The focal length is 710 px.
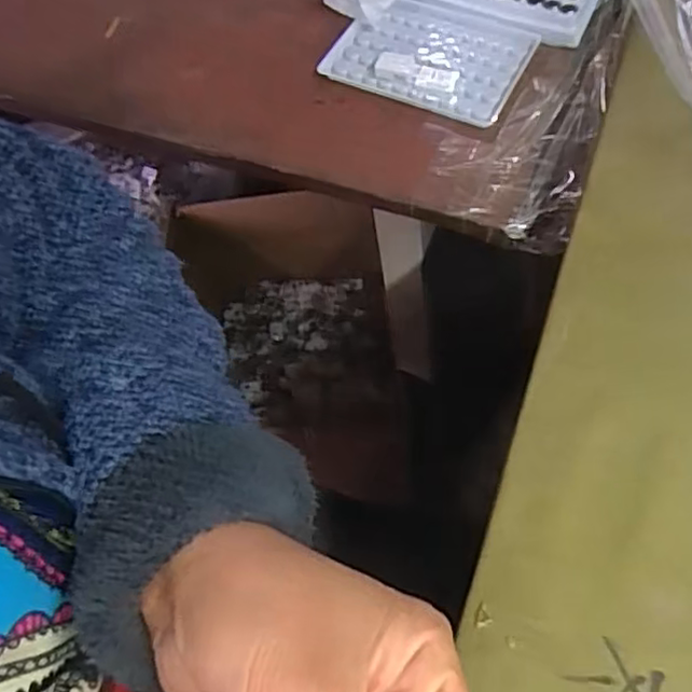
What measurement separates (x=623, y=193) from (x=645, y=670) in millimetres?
220

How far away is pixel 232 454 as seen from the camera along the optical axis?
0.259m

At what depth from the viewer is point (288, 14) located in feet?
1.621

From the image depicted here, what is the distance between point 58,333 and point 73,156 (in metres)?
0.088

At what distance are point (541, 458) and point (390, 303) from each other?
15.14 inches

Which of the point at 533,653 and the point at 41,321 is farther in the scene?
the point at 41,321

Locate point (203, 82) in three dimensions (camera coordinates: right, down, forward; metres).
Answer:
(-0.097, -0.182, 0.486)

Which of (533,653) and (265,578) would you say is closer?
(265,578)

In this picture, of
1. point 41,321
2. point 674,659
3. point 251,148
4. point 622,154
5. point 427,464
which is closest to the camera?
point 674,659

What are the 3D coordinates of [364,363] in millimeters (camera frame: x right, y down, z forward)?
(32, 24, 1078)

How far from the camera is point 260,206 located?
979 mm

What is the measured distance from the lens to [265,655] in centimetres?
21.6

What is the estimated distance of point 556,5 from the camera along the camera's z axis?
439 mm

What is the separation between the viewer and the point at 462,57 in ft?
1.472

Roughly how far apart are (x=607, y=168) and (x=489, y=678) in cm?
25.1

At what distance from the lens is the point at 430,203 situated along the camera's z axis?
0.411m

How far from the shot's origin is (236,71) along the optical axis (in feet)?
1.610

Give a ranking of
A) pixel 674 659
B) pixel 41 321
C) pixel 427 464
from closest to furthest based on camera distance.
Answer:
pixel 674 659
pixel 41 321
pixel 427 464

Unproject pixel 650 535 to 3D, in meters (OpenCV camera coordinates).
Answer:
(0.121, 0.075, 0.275)

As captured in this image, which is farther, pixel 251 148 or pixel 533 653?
pixel 251 148

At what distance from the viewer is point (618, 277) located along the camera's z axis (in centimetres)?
32.5

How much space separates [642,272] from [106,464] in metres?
0.246

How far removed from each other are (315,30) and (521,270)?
338mm
